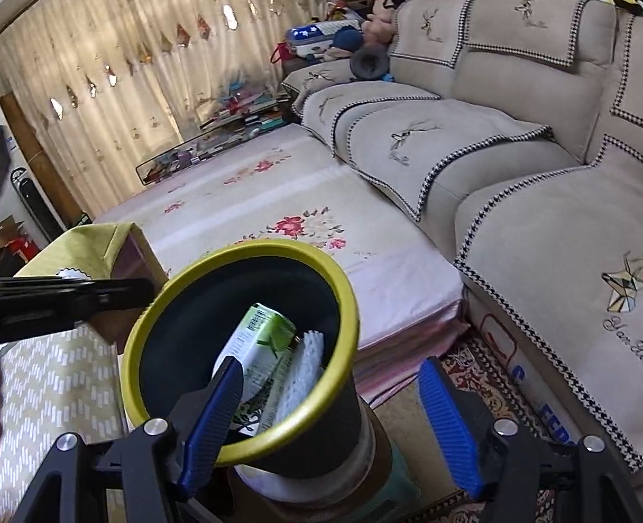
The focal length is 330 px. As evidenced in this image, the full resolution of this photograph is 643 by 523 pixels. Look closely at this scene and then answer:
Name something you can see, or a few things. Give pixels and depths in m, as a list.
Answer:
- floral floor mat [281,200]: 1.418 m
- bin [328,274]: 0.281 m

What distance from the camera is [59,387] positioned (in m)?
0.20

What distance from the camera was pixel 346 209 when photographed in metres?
1.22

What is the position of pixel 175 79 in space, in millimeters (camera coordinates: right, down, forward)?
(-1213, -1528, 2211)

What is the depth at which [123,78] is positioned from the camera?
2.01 metres

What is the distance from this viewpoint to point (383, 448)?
43.3 centimetres

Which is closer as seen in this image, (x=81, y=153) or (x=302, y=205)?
(x=302, y=205)

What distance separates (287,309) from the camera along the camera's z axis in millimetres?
366

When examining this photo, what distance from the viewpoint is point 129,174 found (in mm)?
2442

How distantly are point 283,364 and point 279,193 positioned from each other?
3.945ft

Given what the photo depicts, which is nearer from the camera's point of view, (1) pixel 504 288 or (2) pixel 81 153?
(1) pixel 504 288

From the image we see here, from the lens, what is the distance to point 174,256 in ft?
4.31

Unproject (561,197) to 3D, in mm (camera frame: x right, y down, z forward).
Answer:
(505, -144, 541)

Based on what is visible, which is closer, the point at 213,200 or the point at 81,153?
the point at 213,200

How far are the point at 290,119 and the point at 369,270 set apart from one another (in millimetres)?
1784

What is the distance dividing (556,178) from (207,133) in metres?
2.35

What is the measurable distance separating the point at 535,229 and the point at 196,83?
2.70 metres

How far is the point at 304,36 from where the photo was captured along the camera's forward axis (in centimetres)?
177.2
